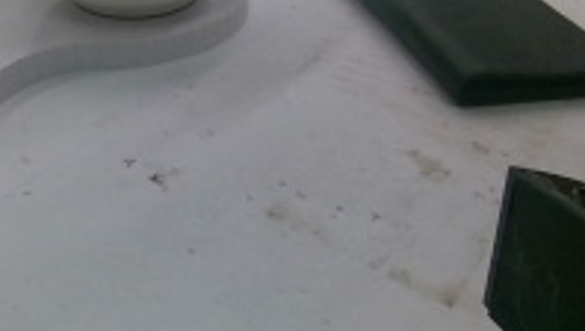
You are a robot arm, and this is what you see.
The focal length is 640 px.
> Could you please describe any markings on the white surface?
The white surface has scattered dark specks and brownish smudges on it.
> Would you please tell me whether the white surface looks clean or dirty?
It looks dirty.
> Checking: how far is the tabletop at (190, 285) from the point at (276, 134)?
The distance is about 10.0 cm.
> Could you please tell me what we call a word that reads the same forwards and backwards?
A palindrome
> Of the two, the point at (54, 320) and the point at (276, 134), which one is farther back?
The point at (276, 134) is deeper.
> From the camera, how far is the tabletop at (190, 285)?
It's about 21.6 cm away.
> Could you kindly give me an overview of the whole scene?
The photo shows a slightly blurry view of a pale, stained surface. A light grey curved piece with a rounded whitish object is at the upper left, and a dark flat object lies at the upper right. Another dark, angular piece juts in from the lower right edge.
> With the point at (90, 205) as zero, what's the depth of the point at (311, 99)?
Around 8.1 cm deeper.
